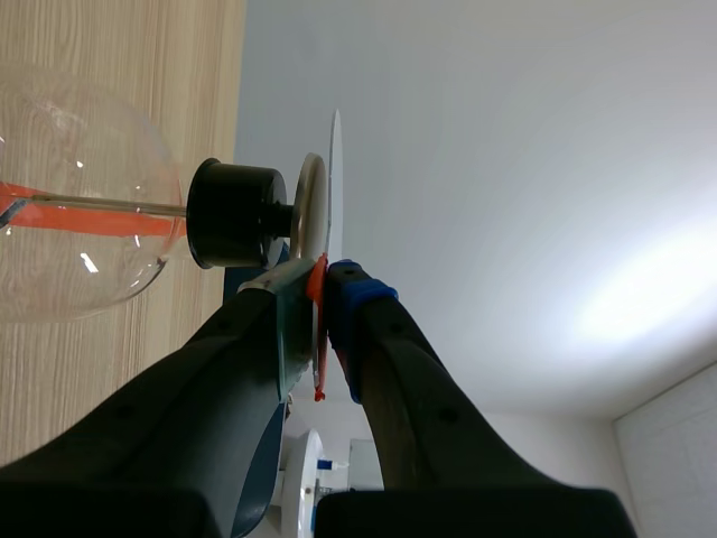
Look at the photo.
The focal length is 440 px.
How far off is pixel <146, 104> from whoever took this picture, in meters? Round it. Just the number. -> 0.32
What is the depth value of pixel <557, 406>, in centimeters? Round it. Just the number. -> 259
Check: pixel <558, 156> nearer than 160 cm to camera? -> yep
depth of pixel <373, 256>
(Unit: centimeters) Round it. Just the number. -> 158
